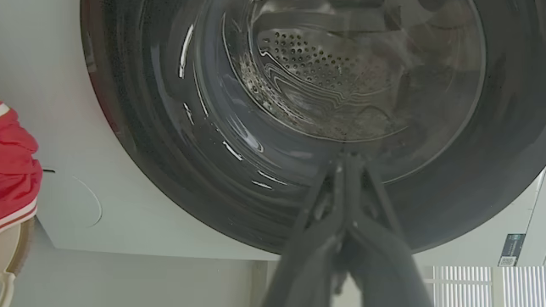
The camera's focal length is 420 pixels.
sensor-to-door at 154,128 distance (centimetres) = 49.3
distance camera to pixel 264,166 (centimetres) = 53.7
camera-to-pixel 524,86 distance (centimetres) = 37.4
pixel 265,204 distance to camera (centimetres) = 53.2
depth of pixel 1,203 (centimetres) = 48.3
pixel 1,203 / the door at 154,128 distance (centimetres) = 16.8
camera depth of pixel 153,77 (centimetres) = 46.4
